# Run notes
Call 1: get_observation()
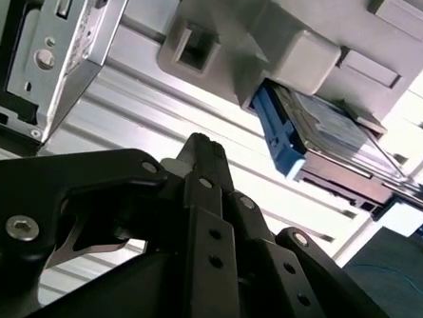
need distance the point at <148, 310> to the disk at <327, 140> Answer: 199 mm.
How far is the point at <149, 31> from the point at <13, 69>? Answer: 178 mm.
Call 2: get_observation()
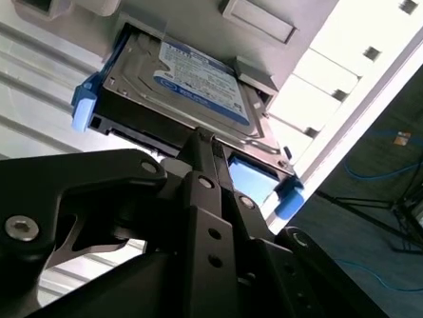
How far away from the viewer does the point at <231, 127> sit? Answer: 194 mm.
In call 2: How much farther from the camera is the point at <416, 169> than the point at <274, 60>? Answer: 1039 mm.
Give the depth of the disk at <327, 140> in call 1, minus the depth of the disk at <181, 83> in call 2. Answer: 34 mm.
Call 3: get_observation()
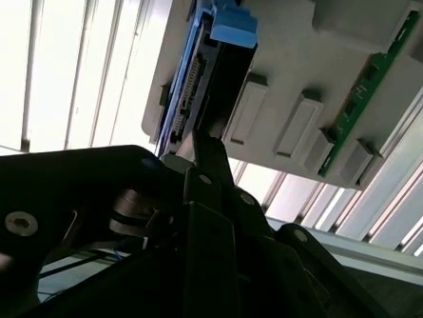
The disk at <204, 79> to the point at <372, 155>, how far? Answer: 215 mm.
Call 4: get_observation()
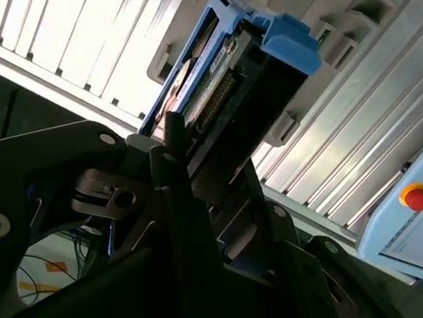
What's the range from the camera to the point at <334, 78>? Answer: 493 mm.
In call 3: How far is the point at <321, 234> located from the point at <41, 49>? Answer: 320 mm.
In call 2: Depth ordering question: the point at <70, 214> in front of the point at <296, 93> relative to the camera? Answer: Yes.
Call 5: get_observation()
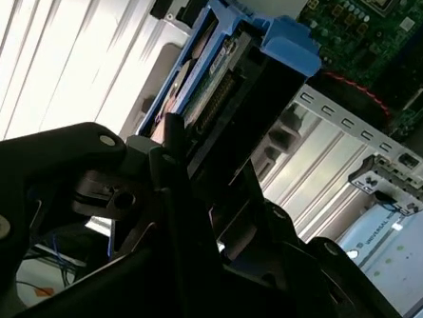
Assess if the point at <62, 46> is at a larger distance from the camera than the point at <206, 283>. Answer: Yes.
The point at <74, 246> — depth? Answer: 1476 mm.
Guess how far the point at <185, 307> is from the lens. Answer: 68 mm.
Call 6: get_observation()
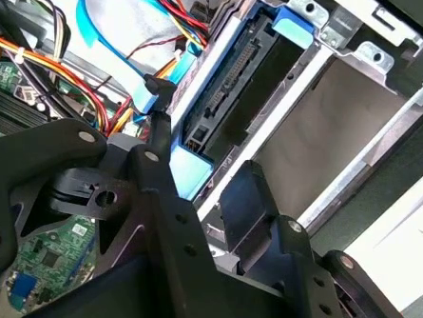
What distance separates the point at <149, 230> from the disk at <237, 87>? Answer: 104 mm.
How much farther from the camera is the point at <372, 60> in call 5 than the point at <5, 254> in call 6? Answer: 406 mm.
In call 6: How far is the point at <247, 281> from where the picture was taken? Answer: 92 mm.
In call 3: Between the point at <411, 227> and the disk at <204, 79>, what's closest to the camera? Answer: The disk at <204, 79>.
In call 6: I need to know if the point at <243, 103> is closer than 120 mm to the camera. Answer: No.
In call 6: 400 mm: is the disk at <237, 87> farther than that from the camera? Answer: No.
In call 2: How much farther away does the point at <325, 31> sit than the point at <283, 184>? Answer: 117 mm.
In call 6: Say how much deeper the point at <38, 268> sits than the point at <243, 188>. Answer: 244 mm.
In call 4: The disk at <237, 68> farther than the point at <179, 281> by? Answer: 59 mm.
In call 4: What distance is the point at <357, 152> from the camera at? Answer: 544 mm.
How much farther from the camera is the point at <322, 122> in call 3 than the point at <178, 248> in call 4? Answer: 244 mm.
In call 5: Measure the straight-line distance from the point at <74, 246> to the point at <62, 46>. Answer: 1196 mm.
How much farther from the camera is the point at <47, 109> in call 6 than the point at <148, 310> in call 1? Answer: 232 mm.
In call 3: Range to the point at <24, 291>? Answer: 71 mm.
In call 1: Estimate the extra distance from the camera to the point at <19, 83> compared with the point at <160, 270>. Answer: 92 mm.
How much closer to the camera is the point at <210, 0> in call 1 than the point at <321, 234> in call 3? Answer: 82 mm.
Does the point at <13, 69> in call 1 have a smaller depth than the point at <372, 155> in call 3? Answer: Yes.
